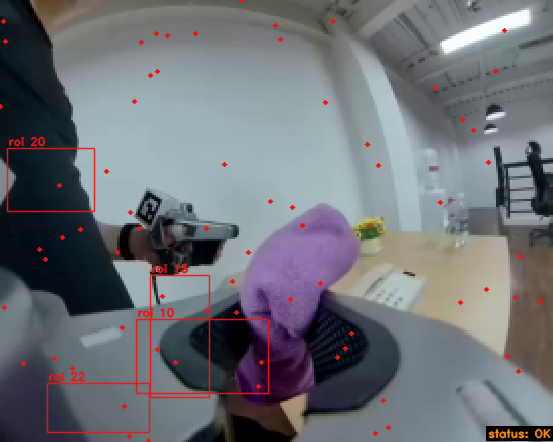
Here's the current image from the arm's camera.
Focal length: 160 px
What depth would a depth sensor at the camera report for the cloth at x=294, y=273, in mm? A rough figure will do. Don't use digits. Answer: eighty-four millimetres
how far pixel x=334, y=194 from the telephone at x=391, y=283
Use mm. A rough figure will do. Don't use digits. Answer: eight hundred sixty-one millimetres
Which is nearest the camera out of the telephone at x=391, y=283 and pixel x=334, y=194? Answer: the telephone at x=391, y=283
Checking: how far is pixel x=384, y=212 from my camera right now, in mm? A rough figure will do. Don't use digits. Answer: one thousand two hundred sixty-three millimetres
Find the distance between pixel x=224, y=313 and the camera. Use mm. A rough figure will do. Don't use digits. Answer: seventy-six millimetres
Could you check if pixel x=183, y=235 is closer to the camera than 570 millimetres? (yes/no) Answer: yes
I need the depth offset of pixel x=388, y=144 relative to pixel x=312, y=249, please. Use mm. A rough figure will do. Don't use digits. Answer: nine hundred eighty-six millimetres
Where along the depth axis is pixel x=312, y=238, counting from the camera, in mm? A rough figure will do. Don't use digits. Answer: ninety-seven millimetres
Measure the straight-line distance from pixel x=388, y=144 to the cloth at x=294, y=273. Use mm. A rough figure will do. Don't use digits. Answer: one thousand four hundred seventy-six millimetres
